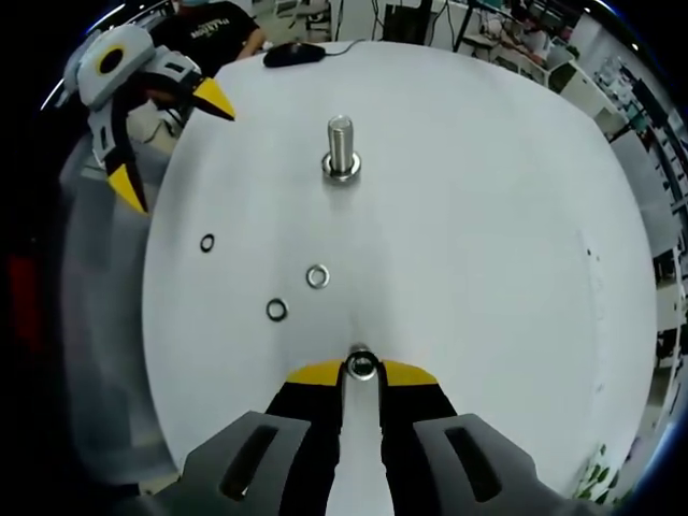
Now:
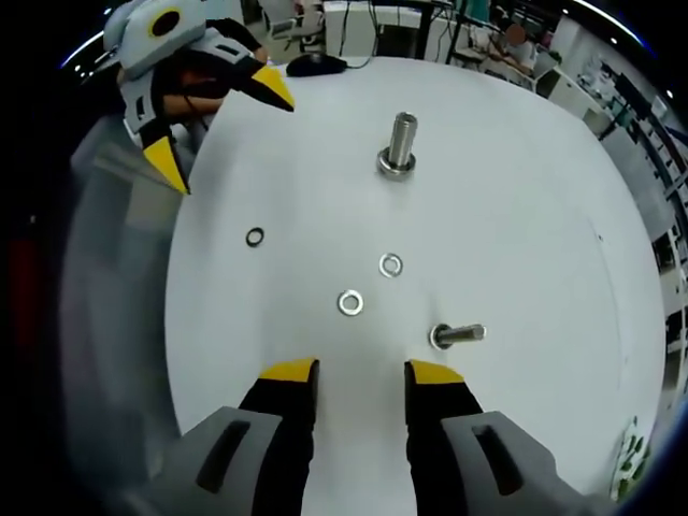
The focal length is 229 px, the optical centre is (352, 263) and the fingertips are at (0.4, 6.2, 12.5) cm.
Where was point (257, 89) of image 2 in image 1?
[201, 103]
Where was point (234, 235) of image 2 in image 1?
[193, 241]
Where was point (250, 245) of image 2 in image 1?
[203, 250]
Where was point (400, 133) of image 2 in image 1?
[337, 140]
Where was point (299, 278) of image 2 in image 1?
[238, 284]
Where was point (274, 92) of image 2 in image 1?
[214, 105]
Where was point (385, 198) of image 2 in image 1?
[327, 205]
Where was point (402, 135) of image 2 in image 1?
[339, 142]
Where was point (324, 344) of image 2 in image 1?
[256, 346]
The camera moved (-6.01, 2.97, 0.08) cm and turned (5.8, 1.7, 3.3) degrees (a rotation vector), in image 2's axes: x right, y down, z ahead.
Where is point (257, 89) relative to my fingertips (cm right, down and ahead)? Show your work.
Match in image 1: (201, 103)
Lens distortion: too large to triangulate
Depth ≈ 13.4 cm
Right of the camera ≈ -7.7 cm
Down from the camera ≈ -14.1 cm
Offset = (right, down, depth) - fingertips = (-7.7, -14.1, 13.4) - (0.4, 6.2, 12.5) = (-8.1, -20.3, 0.9) cm
Between the fingers? no
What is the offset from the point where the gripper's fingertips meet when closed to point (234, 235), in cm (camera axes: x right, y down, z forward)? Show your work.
Match in image 1: (193, 241)
Lens distortion: too large to triangulate
Depth ≈ 18.7 cm
Right of the camera ≈ -10.6 cm
Down from the camera ≈ -2.5 cm
Offset = (right, down, depth) - fingertips = (-10.6, -2.5, 18.7) - (0.4, 6.2, 12.5) = (-11.0, -8.7, 6.2) cm
Between the fingers? no
